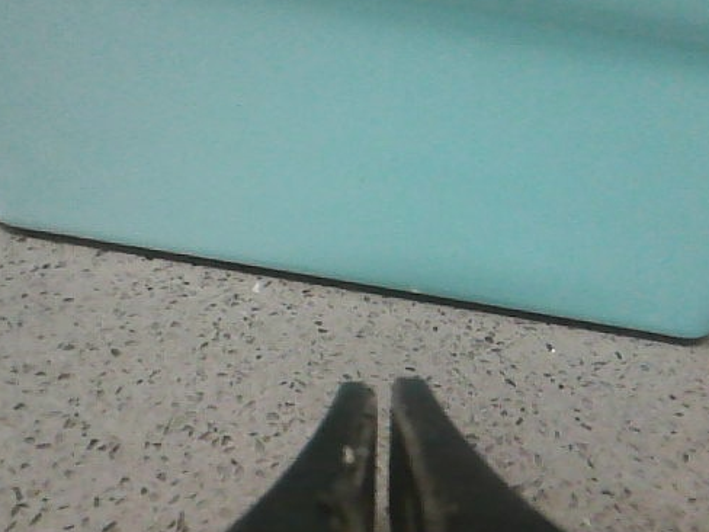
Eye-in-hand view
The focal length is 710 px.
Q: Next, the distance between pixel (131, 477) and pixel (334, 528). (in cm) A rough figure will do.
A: A straight line from pixel (131, 477) to pixel (334, 528) would be 11 centimetres long.
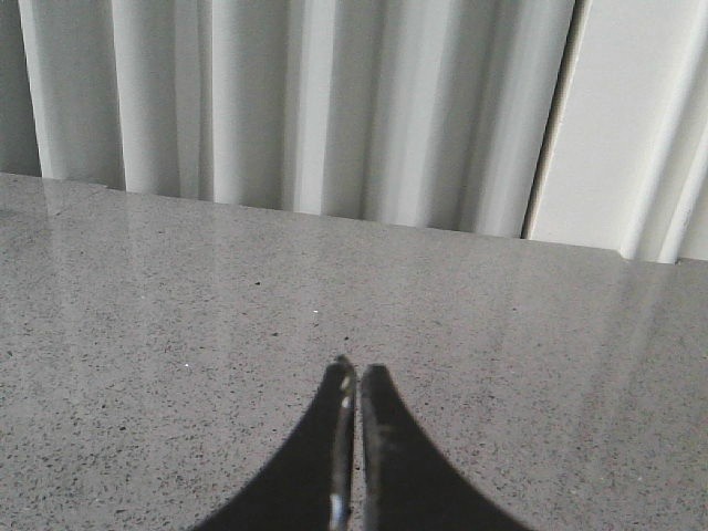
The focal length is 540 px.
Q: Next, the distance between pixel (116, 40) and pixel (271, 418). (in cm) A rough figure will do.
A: A straight line from pixel (116, 40) to pixel (271, 418) would be 53 centimetres long.
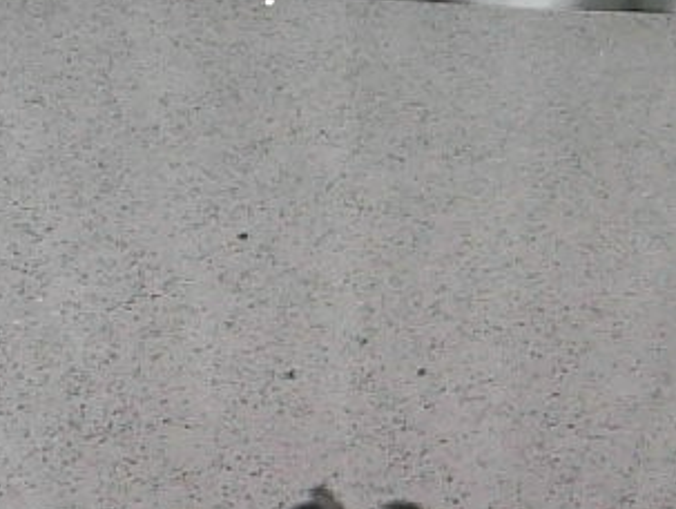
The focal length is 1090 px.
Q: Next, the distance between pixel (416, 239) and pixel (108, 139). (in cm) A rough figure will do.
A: A straight line from pixel (416, 239) to pixel (108, 139) would be 18 centimetres long.
